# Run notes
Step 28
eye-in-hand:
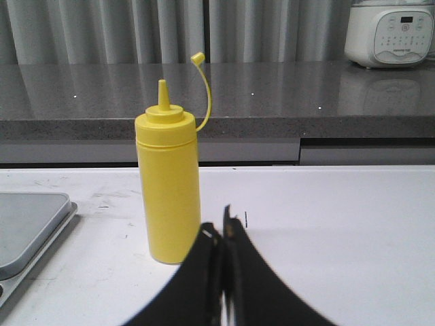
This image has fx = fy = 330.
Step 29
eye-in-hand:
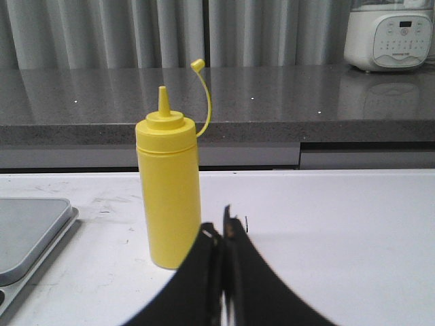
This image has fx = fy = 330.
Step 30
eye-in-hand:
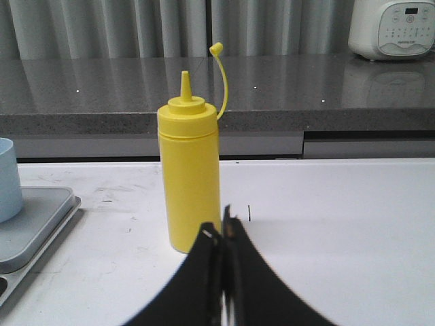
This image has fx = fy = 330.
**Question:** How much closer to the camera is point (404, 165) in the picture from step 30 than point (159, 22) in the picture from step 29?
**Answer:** 534 millimeters

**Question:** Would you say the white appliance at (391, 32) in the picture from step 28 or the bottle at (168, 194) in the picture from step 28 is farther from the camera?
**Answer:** the white appliance

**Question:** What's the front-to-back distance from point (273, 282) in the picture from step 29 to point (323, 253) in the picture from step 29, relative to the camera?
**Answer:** 320 millimeters

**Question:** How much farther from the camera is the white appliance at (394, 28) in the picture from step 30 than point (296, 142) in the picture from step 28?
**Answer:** 229 millimeters

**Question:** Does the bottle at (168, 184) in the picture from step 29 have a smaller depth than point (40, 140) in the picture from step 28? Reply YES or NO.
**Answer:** YES

